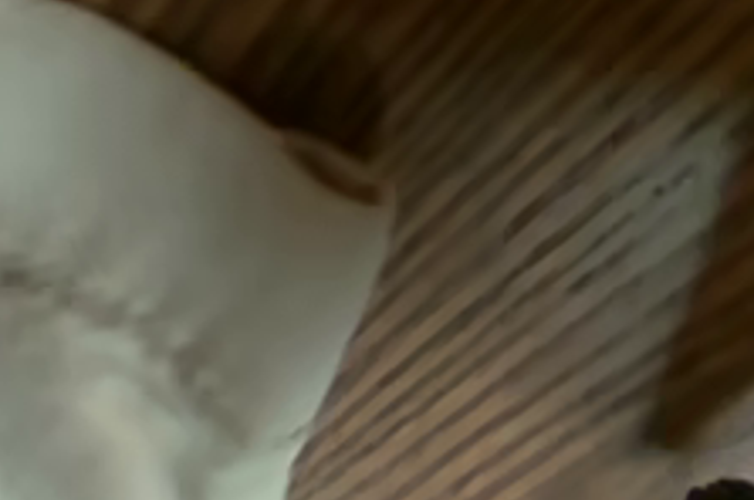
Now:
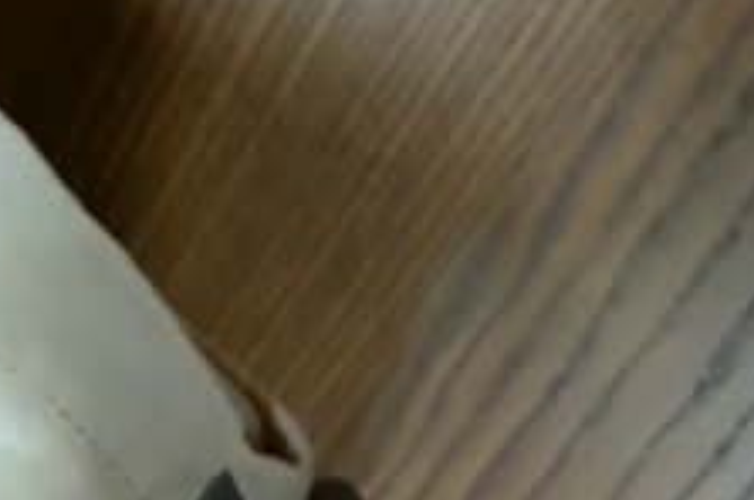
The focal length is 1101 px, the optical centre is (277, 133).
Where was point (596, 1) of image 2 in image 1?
out of view
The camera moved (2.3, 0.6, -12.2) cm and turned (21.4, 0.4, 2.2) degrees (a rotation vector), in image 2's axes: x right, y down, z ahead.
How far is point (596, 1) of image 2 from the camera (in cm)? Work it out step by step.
Same point in image 1: out of view, so can't triangulate
Estimated depth ≈ 18.2 cm
